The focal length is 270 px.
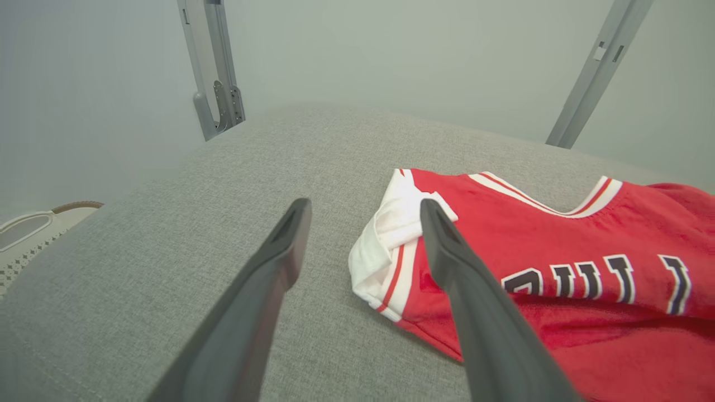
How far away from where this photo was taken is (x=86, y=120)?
533 mm

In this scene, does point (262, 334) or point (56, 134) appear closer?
point (262, 334)

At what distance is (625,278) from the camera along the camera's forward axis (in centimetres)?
16.4

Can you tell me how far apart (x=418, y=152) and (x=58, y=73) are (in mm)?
661

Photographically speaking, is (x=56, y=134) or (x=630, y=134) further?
(x=630, y=134)

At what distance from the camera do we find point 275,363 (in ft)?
0.538

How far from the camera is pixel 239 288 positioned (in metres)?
0.067

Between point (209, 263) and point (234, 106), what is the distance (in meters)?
0.868

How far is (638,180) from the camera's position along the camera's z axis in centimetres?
33.8

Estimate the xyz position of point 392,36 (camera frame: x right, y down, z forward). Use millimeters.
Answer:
(90, -399, 692)

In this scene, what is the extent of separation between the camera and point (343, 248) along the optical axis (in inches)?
8.79

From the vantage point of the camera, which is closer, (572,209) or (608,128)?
(572,209)

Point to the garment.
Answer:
(558, 234)

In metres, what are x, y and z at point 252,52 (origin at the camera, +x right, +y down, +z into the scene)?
(-0.322, -0.431, 0.830)

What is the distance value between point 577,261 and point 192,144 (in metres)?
0.923

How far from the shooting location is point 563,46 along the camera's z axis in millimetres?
593

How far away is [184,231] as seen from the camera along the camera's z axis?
9.12 inches

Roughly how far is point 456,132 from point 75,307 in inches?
18.06
